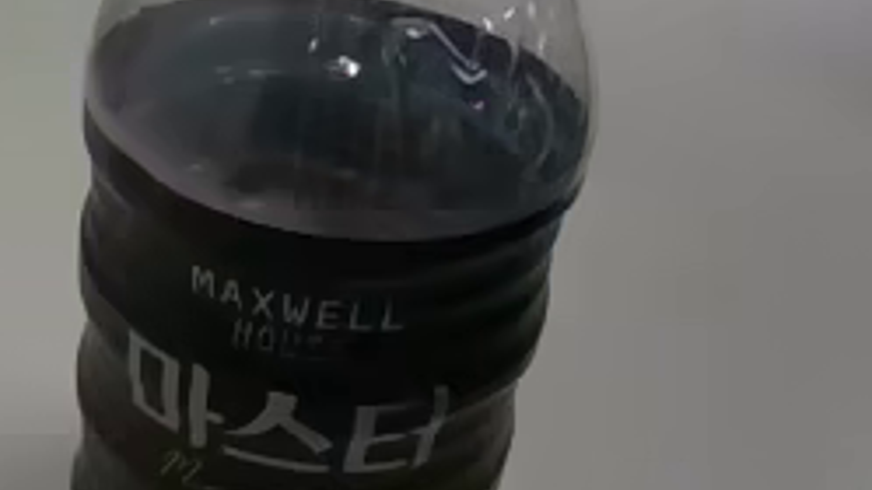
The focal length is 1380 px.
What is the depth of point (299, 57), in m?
0.161
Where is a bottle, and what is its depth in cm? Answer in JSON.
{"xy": [341, 134], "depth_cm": 16.0}
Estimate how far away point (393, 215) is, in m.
0.162
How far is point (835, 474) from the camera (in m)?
0.305
